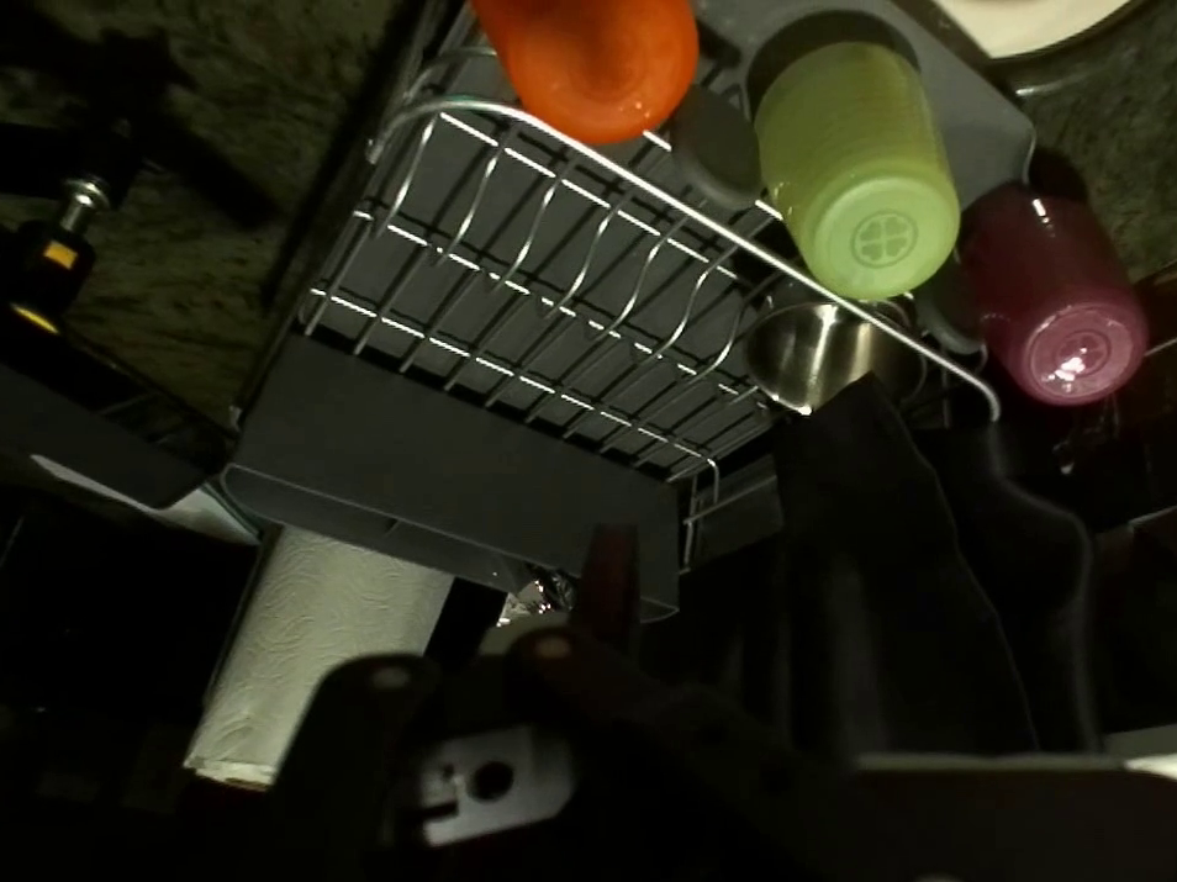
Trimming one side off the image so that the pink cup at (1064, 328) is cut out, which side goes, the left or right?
right

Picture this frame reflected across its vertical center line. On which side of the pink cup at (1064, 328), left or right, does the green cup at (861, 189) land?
right

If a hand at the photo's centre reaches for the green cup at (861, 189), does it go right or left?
right

